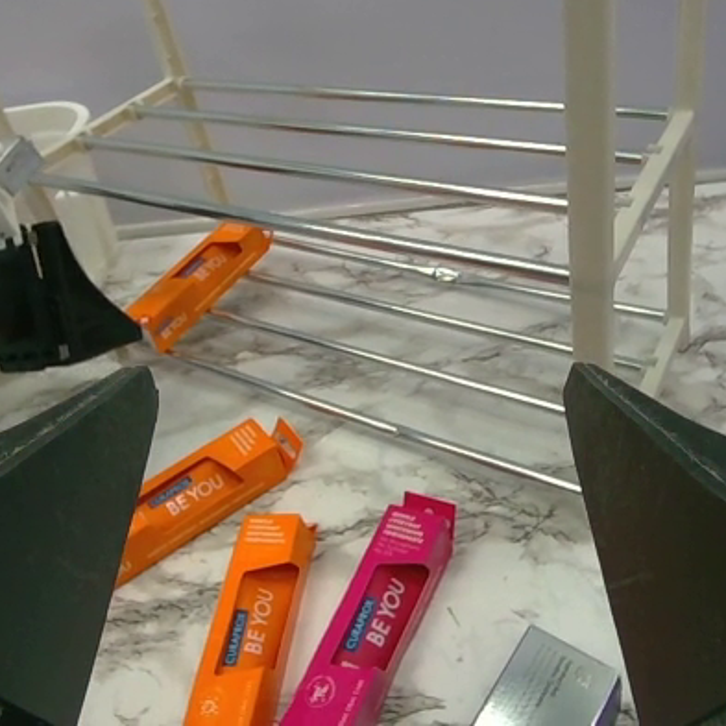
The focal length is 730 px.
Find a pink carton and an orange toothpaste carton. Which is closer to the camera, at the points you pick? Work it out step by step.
Pink carton: at (346, 684), depth ≈ 36.3 cm
Orange toothpaste carton: at (185, 292), depth ≈ 62.9 cm
Compare the depths: 36.3 < 62.9
Answer: pink carton
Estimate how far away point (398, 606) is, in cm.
40.2
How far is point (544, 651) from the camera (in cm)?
35.1
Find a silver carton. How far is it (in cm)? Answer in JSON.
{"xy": [551, 684], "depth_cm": 33.7}
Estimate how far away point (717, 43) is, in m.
0.684
